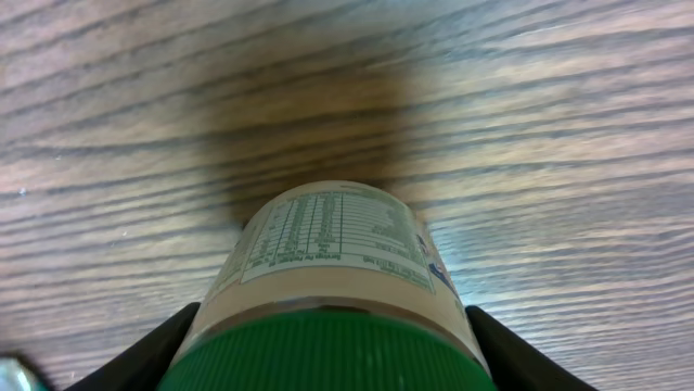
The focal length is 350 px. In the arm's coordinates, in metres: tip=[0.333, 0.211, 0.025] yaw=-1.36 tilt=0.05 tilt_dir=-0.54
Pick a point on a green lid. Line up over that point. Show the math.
Green lid: pixel (331, 351)
Spot straight below the gripper: (341, 259)
Offset right in the image ≈ -0.003 m
Offset up in the image ≈ 0.025 m (measured parallel to the ground, though from here the point appears below the landing spot)
Image right, in the arm's axes = (cos(yaw), sin(yaw)) = (cos(-1.36), sin(-1.36)) = (0.209, -0.978)
Image up, in the arm's axes = (-sin(yaw), cos(yaw)) = (0.978, 0.209)
Move = offset right * image right + offset up * image up = -0.003 * (0.209, -0.978) + 0.025 * (0.978, 0.209) = (0.024, 0.008) m
Goal = tip + move = (0.333, 0.211) + (0.024, 0.008) = (0.357, 0.219) m
Length of the move = sqrt(0.024^2 + 0.008^2) = 0.025 m
Already lined up (within 0.02 m)? 0.025 >= 0.02, so no
